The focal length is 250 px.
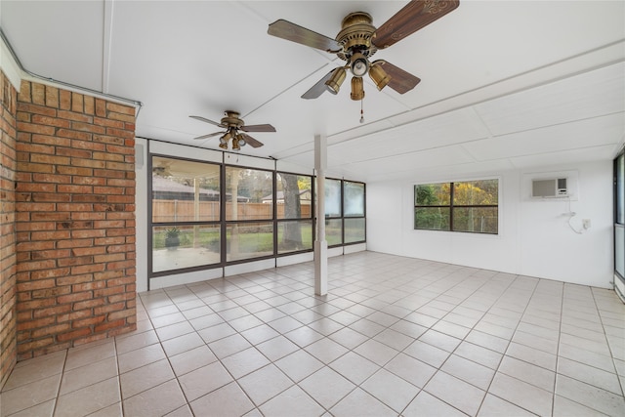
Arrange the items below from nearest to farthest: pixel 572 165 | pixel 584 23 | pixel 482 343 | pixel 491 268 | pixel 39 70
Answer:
pixel 584 23
pixel 39 70
pixel 482 343
pixel 572 165
pixel 491 268

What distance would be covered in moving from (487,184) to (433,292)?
3314 mm

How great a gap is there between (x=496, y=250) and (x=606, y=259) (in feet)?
5.26

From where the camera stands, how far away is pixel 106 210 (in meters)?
2.67

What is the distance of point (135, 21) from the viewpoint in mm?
1594

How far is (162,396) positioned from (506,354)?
3065mm

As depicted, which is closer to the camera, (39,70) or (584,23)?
(584,23)

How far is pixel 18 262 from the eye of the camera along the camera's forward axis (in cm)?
223

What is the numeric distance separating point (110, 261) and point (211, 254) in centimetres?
239

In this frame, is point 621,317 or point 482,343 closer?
point 482,343

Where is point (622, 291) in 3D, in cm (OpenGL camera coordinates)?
(485, -130, -385)

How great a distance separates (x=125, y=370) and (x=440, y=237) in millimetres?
6654

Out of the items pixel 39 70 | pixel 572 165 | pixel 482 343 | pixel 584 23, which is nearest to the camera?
pixel 584 23

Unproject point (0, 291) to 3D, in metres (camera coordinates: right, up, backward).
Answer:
(-2.41, -0.64, -1.90)

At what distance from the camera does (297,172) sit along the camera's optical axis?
6453mm

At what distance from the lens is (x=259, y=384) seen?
200cm

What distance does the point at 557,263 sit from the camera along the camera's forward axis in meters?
4.84

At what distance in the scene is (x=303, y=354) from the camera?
7.85 feet

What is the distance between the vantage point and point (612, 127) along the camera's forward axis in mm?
3066

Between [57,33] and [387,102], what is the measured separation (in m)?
2.78

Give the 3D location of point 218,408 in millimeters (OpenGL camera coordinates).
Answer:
(-669, -1421, -1747)

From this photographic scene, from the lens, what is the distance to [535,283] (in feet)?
15.3
